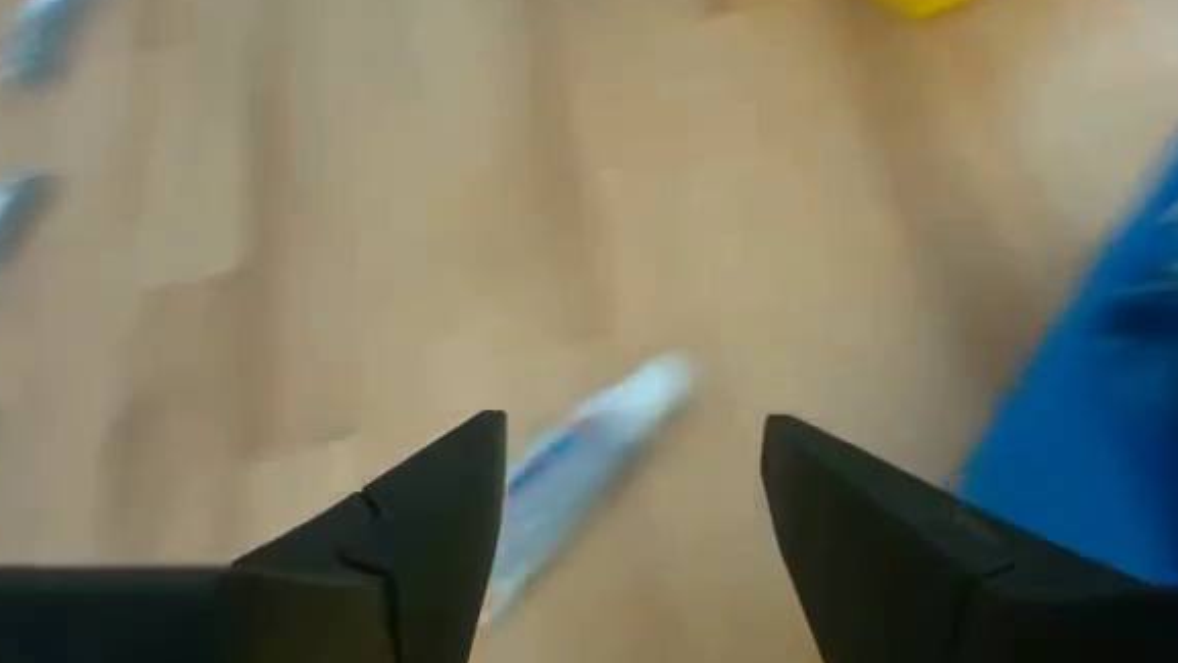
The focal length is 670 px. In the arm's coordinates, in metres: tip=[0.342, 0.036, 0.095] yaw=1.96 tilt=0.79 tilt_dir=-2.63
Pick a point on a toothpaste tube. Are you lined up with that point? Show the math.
Toothpaste tube: at (580, 453)
Where the gripper would land if lowered straight down: (660, 525)
Offset right in the image ~ -0.023 m
Offset up in the image ~ 0.018 m
Image right, in the arm's axes = (cos(yaw), sin(yaw)) = (cos(1.96), sin(1.96)) = (-0.379, 0.925)
Image up, in the arm's axes = (-sin(yaw), cos(yaw)) = (-0.925, -0.379)
Move = offset right * image right + offset up * image up = -0.023 * (-0.379, 0.925) + 0.018 * (-0.925, -0.379) = (-0.008, -0.028) m
New position = tip + move = (0.342, 0.036) + (-0.008, -0.028) = (0.334, 0.008) m
Length of the move = sqrt((-0.008)**2 + (-0.028)**2) = 0.029 m
Lined up (within 0.02 m)? 0.029 >= 0.02, so no
